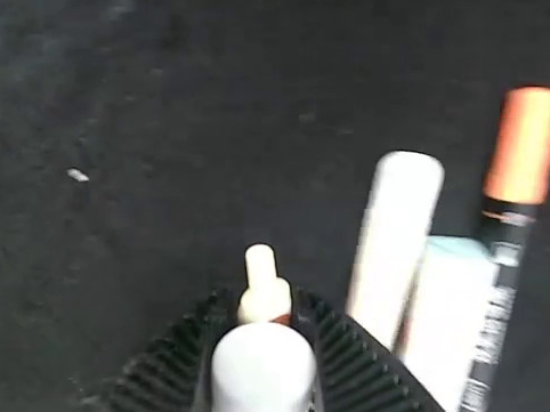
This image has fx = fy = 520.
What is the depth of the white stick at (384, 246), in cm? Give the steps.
Actual span ≈ 1.8 cm
Endpoints: (358, 239), (421, 256)
Span in pixels = √((421 - 358)² + (256 - 239)²) = 65 px
Depth = focal length × actual span / span in pixels = 520 × 1.8 / 65 = 14.4 cm
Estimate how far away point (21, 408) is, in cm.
17.0
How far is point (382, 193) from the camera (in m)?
0.138
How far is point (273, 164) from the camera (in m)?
0.136
